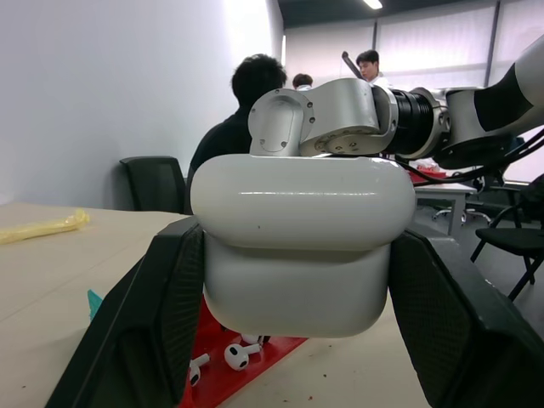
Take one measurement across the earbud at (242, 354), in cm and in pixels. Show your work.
Physical span ≈ 1.5 cm
Opposite edges: (242, 346), (243, 368)
Span in the image = √((243 - 242)² + (368 - 346)²) = 22 px
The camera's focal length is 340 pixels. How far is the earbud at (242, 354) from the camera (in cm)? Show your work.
Distance from the camera = focal length · physical span / span in the image = 340 · 1.5 / 22 = 23.2 cm
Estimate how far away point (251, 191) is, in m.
0.077
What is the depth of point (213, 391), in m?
0.230
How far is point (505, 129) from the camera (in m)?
0.296
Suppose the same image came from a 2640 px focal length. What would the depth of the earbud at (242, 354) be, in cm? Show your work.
Distance from the camera = focal length · physical span / span in the image = 2640 · 1.5 / 22 = 180.0 cm
